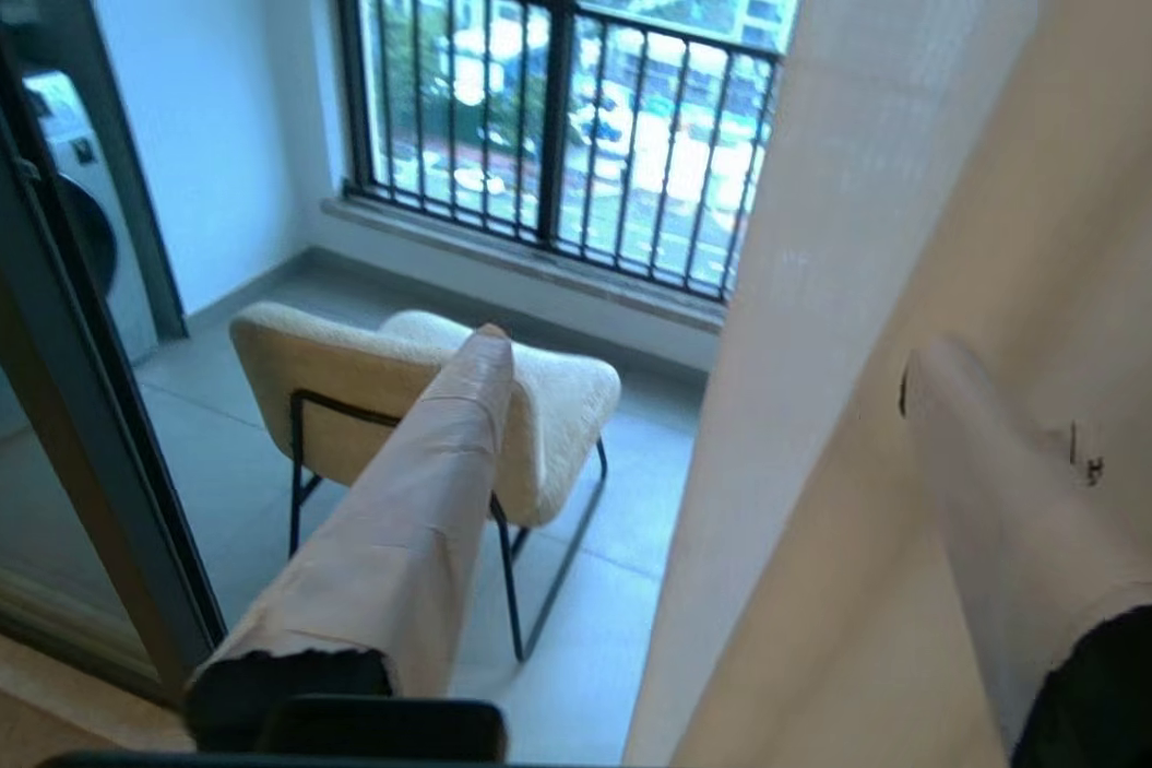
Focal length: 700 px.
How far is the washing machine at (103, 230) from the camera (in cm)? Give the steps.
Actual span: about 81.8 cm
Edge pixels: (47, 71), (147, 354)
Span in the image = sqrt((147 - 47)^2 + (354 - 71)^2) = 300 px
Depth = focal length * actual span / span in the image = 700 * 81.8 / 300 = 190.9 cm
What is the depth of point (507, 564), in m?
1.416
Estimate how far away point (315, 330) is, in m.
1.123
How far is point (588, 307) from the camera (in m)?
2.401
